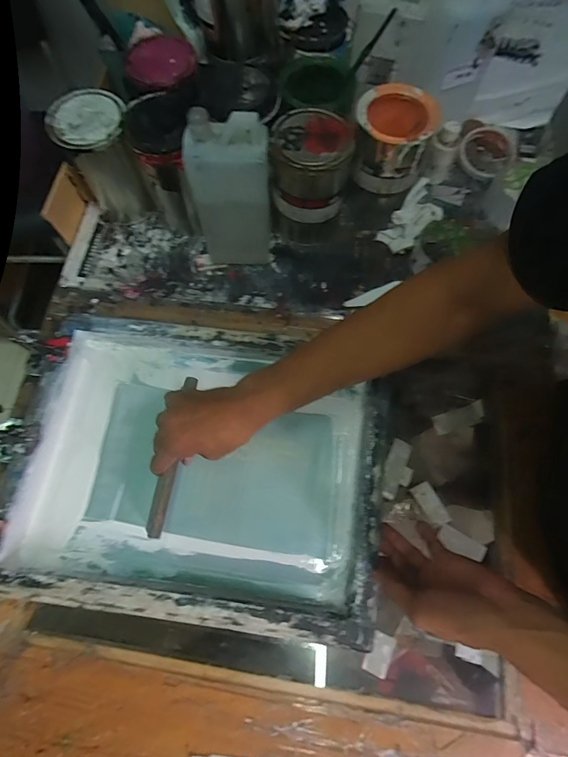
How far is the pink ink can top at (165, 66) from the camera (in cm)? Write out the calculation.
Opposite edges: (125, 62), (197, 62)
Actual size ≈ 10.0 cm
Apparent size = 197 − 125 = 72 px
Focal length ≈ 380 px
Depth = focal length × actual size ÷ apparent size = 380 × 10.0 ÷ 72 = 52.8 cm
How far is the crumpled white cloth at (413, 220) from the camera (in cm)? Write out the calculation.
Opposite edges: (427, 178), (378, 241)
Actual size ≈ 12.3 cm
Apparent size = √((427 − 378)² + (241 − 178)²) = 80 px
Depth = focal length × actual size ÷ apparent size = 380 × 12.3 ÷ 80 = 58.4 cm
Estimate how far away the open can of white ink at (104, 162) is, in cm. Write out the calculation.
Opposite edges: (67, 93), (150, 209)
Actual size ≈ 21.6 cm
Apparent size = √((150 − 67)² + (209 − 93)²) = 143 px
Depth = focal length × actual size ÷ apparent size = 380 × 21.6 ÷ 143 = 57.4 cm
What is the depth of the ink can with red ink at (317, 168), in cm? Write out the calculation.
Opposite edges: (311, 108), (311, 244)
Actual size ≈ 19.9 cm
Apparent size = 244 − 108 = 136 px
Depth = focal length × actual size ÷ apparent size = 380 × 19.9 ÷ 136 = 55.6 cm
